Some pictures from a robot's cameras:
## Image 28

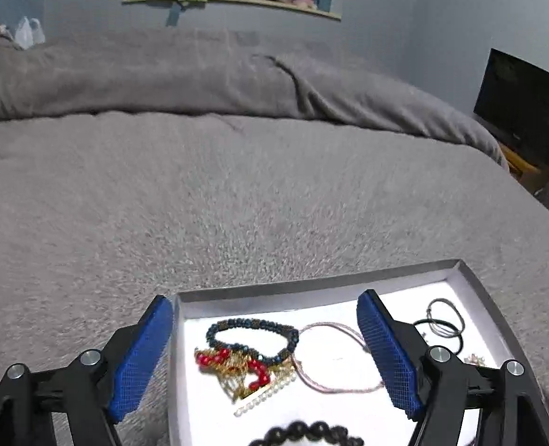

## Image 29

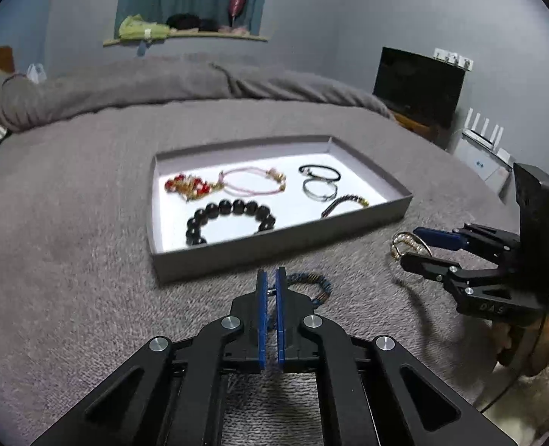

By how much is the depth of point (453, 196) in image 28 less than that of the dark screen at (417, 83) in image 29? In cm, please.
70.5
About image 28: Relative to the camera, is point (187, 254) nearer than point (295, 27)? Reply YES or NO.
YES
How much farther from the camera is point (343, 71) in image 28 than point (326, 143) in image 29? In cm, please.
30.6
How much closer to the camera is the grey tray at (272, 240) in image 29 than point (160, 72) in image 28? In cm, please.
36.8
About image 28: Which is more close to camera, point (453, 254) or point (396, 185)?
point (453, 254)
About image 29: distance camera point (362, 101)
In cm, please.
86.8
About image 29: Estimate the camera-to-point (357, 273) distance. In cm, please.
19.6
